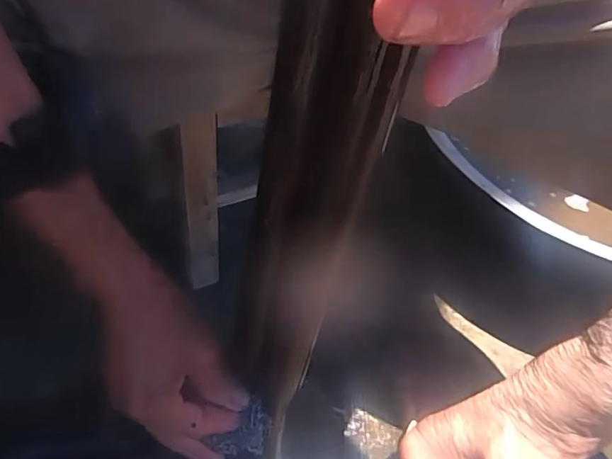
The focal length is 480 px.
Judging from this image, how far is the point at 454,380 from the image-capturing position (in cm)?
53.3

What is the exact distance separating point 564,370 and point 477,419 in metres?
0.076

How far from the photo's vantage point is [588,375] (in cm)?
31.5

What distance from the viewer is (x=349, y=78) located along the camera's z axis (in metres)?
0.162

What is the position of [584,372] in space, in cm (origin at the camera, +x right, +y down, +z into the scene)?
(17.9, 9.2, 31.8)

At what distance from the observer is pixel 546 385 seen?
13.21 inches

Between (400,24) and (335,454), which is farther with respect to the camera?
(335,454)

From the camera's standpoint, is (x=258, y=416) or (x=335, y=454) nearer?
(x=258, y=416)

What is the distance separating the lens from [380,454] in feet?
1.452

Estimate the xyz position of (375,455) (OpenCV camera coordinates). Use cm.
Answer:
(6.3, 20.6, 44.1)

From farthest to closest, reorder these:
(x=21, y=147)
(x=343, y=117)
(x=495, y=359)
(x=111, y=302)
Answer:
(x=495, y=359) → (x=111, y=302) → (x=21, y=147) → (x=343, y=117)

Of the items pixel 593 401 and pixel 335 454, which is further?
pixel 335 454

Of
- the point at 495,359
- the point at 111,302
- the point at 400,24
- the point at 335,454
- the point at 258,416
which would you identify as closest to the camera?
the point at 400,24

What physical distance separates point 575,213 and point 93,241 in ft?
2.084

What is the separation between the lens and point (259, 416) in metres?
0.305

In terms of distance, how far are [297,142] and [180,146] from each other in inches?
8.37

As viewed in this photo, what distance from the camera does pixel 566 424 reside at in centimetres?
32.6

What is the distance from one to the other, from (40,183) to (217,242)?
266 millimetres

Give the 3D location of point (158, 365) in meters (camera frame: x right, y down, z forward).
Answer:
(-0.085, 0.078, 0.269)

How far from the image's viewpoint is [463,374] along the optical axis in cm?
53.4

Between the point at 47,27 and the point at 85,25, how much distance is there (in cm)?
2.1

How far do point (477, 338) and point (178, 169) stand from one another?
0.379 metres

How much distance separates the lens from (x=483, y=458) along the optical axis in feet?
1.152
